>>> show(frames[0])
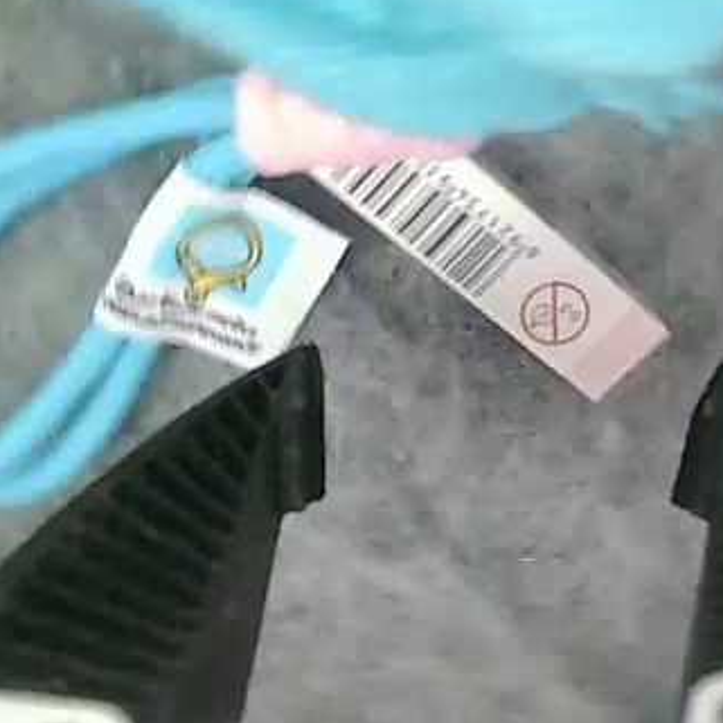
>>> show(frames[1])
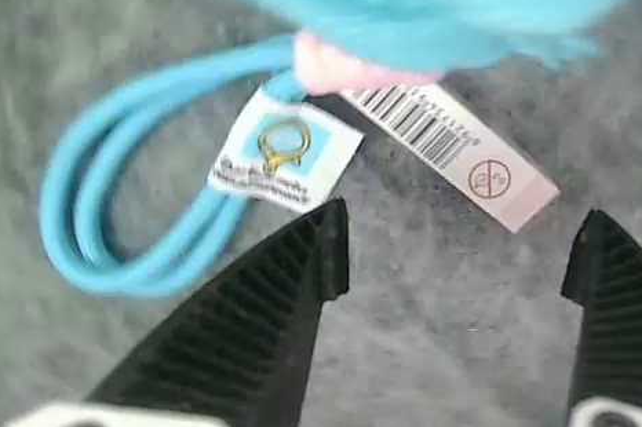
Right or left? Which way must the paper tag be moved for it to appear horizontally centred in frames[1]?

left

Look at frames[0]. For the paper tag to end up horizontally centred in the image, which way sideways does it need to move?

left

